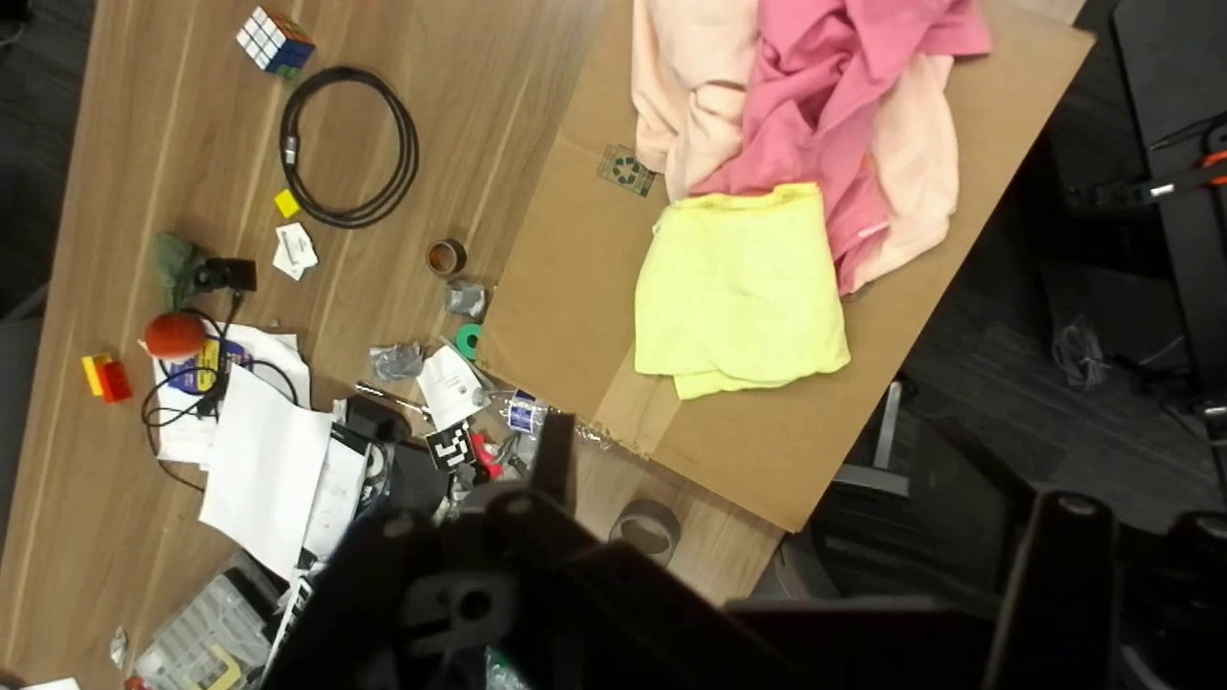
Operator: How wide is the yellow cloth from the gripper's point of view? Tell me briefly.
Robot: Around 6.6 inches, I'd say.
Operator: Estimate depth: the puzzle cube at (x=274, y=41). Tell me briefly.
Robot: About 36.2 inches from the camera.
